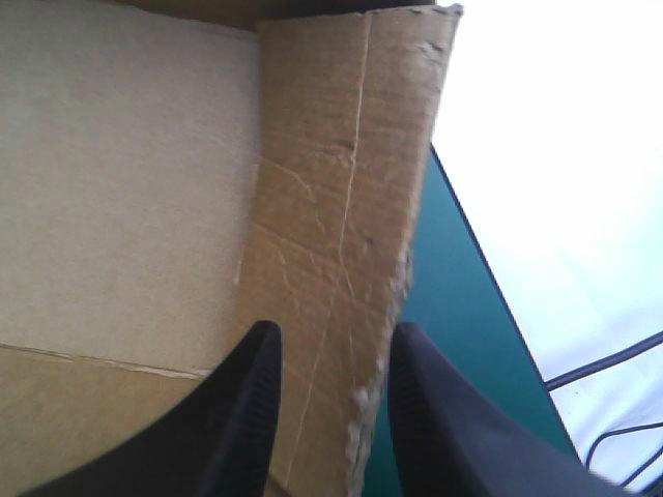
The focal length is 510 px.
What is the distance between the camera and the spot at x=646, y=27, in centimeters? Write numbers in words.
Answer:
twenty-eight centimetres
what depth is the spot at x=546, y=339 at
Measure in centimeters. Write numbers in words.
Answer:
twenty-eight centimetres
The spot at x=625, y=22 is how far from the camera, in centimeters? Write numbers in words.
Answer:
twenty-eight centimetres
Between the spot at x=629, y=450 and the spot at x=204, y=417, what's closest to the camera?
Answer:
the spot at x=204, y=417
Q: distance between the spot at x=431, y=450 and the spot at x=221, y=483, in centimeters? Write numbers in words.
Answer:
four centimetres
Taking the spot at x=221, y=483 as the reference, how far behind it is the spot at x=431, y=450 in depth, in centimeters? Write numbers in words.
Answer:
two centimetres
